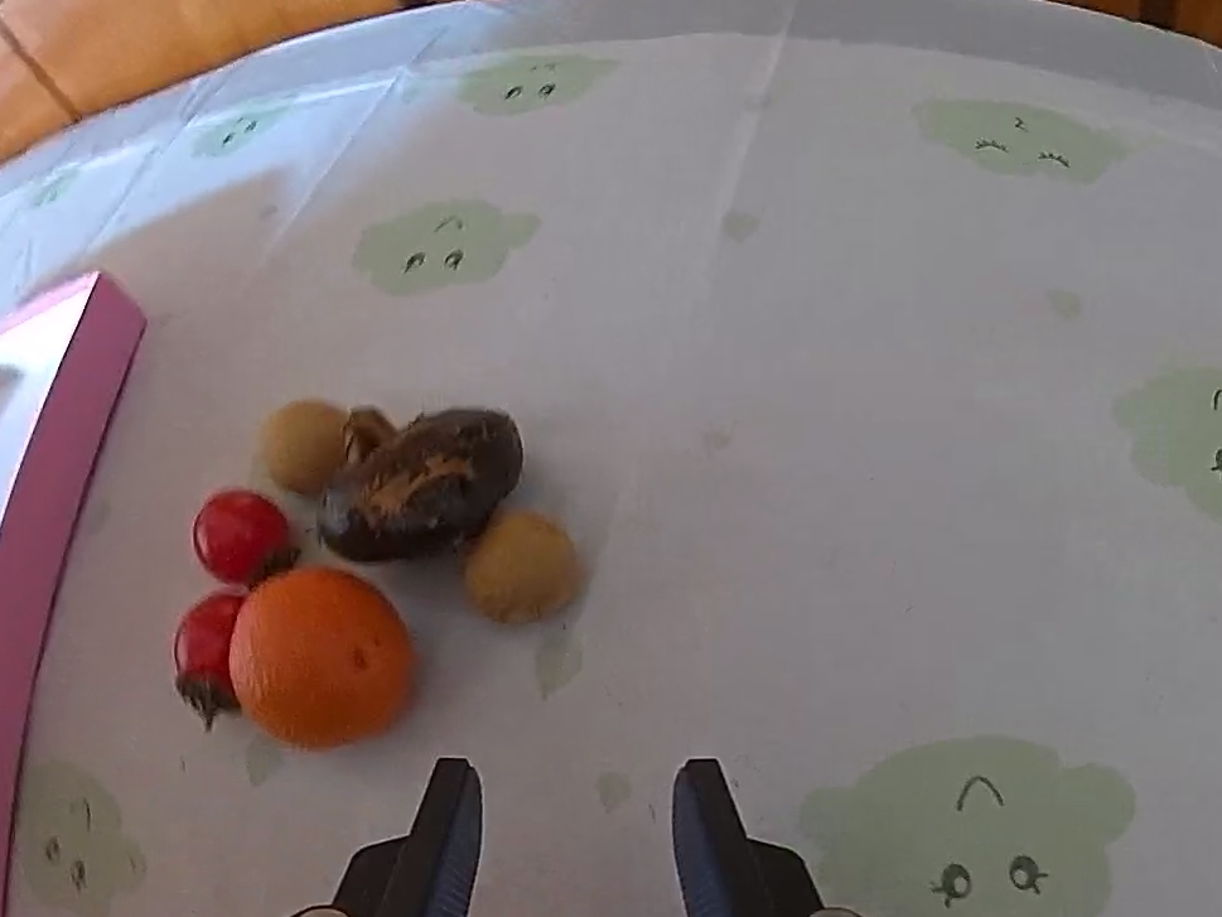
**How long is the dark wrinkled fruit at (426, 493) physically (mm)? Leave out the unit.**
48

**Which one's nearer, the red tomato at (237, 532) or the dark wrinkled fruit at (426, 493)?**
dark wrinkled fruit

